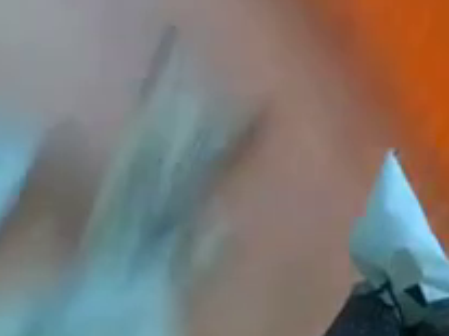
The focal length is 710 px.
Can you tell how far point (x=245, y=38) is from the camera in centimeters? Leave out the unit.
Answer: 18.6
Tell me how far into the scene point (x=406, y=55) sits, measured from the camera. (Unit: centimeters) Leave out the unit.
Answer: 17.8
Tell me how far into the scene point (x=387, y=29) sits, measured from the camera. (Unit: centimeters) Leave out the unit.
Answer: 18.0
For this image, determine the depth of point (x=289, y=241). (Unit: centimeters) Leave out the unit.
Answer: 17.2
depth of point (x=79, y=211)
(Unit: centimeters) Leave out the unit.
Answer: 17.6
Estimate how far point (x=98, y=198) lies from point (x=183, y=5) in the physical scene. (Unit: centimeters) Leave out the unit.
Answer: 5.5
